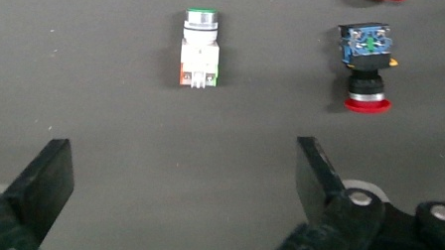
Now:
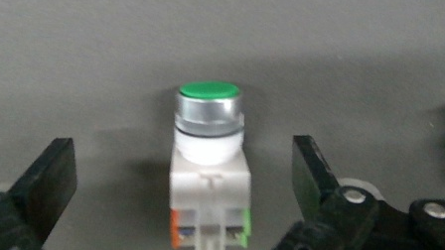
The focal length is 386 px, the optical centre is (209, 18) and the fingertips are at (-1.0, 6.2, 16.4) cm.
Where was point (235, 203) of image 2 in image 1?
[211, 62]
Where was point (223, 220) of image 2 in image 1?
[205, 70]
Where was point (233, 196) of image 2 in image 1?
[211, 58]
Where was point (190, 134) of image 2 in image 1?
[191, 29]
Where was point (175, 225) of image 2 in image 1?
[182, 71]
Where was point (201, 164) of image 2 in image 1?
[195, 43]
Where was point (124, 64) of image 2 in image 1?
out of view
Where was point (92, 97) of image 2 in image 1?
[140, 13]
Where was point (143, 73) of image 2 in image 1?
[167, 3]
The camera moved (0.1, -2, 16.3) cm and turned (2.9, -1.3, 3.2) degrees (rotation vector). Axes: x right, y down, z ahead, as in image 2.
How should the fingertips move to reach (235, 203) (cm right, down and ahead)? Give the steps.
In image 1: (211, 62)
Lens distortion: small
With the camera's turn undone = (211, 62) rotated by (-2.9, 1.3, -3.2) degrees = (223, 82)
Parallax in y = 82 - 203 = -121 px
Pixels from centre = 82 - 18 = 64 px
Depth = (focal length * move down - pixels from centre * move ahead) / parallax = (386 * (-2) - 64 * 16.3) / (-121) = (-772 - 1043.2) / (-121) = -1815.2 / (-121) = 15.0 cm
Right of the camera = (x - centre x) * depth / focal length = (235 - 209) * 15.0 / 386 = 1.0 cm
Down from the camera = (y - centre y) * depth / focal length = (203 - 18) * 15.0 / 386 = 7.2 cm
From the fingertips = (right, down, depth) - fingertips = (1.0, 7.2, 15.0) - (-1.0, 6.2, 16.4) = (2.0, 1.0, -1.4) cm
Is that point where the fingertips would close? maybe
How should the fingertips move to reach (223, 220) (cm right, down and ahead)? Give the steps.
In image 1: (205, 70)
Lens distortion: small
With the camera's turn undone = (205, 70) rotated by (-2.9, 1.3, -3.2) degrees = (217, 90)
Parallax in y = 90 - 220 = -130 px
Pixels from centre = 90 - 18 = 72 px
Depth = (focal length * move down - pixels from centre * move ahead) / parallax = (386 * (-2) - 72 * 16.3) / (-130) = (-772 - 1173.6) / (-130) = -1945.6 / (-130) = 15.0 cm
Right of the camera = (x - centre x) * depth / focal length = (223 - 209) * 15.0 / 386 = 0.5 cm
Down from the camera = (y - centre y) * depth / focal length = (220 - 18) * 15.0 / 386 = 7.8 cm
From the fingertips = (right, down, depth) - fingertips = (0.5, 7.8, 15.0) - (-1.0, 6.2, 16.4) = (1.5, 1.6, -1.4) cm
Is that point where the fingertips would close? maybe
